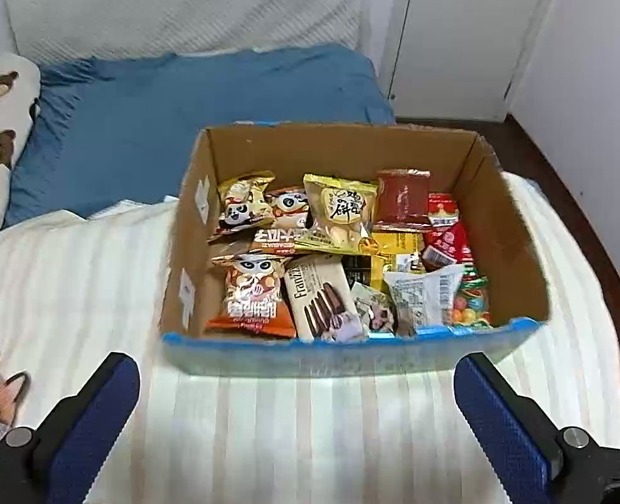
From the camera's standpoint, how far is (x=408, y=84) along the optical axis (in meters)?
1.921

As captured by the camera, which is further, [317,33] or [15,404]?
[317,33]

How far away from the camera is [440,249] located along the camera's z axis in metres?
0.406

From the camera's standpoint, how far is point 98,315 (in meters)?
0.368

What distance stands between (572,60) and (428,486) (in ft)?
6.854

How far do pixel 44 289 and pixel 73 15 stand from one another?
1.400 m

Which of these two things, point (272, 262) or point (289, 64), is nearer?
point (272, 262)

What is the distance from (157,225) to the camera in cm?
41.9

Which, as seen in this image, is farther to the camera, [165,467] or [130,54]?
[130,54]

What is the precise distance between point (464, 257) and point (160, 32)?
1481mm

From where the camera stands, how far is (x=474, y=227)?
0.437 meters

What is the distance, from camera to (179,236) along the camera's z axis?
335 millimetres

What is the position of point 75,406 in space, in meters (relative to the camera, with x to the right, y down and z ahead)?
(-0.055, 0.037, 0.074)

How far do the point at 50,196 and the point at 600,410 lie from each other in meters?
1.250

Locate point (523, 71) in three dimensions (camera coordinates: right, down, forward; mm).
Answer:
(1282, -1058, 1849)

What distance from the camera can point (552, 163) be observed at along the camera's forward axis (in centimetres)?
182.5

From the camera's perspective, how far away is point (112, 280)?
384 mm
